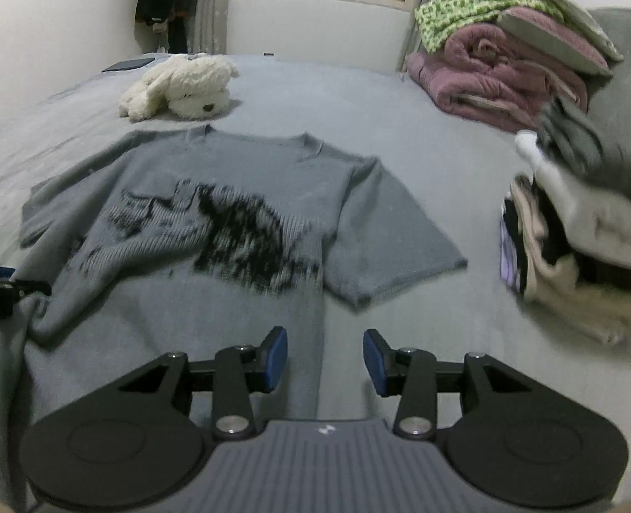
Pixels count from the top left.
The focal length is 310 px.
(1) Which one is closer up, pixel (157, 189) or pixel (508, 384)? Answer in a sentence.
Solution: For pixel (157, 189) versus pixel (508, 384), closer to the camera is pixel (508, 384).
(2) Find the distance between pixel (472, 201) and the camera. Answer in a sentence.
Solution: Pixel (472, 201) is at a depth of 360 mm.
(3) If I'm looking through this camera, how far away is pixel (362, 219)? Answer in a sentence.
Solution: Pixel (362, 219) is at a depth of 292 mm.
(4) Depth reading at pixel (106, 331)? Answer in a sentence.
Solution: The camera sees pixel (106, 331) at a depth of 174 mm.
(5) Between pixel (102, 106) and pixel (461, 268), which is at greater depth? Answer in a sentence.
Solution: When pixel (102, 106) and pixel (461, 268) are compared by camera distance, the farther is pixel (102, 106).
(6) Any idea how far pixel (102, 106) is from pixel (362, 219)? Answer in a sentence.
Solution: Going straight from pixel (102, 106) to pixel (362, 219) covers 738 mm.
